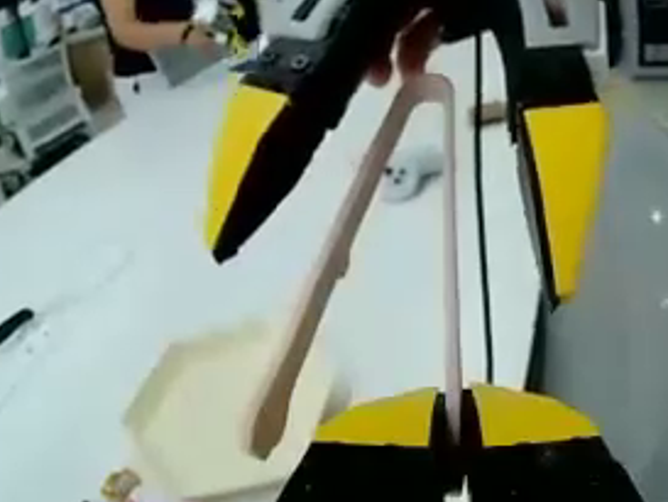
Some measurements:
Quick sanity check: the beige hexagonal container at pixel (194,388) more than 30 cm out from the camera? Write 1 for yes and 0 for no.
1
What's the straight distance from the beige hexagonal container at pixel (194,388) over to the spot at (25,118) in centimeters? No need to be exact.
287
From the camera, how far is the spot at (91,326) in centimeters? No need to be exact.
64
Depth check: is the spot at (150,366) in front of the spot at (64,209) from the camera's point of view? Write 1 for yes and 0 for no.
1
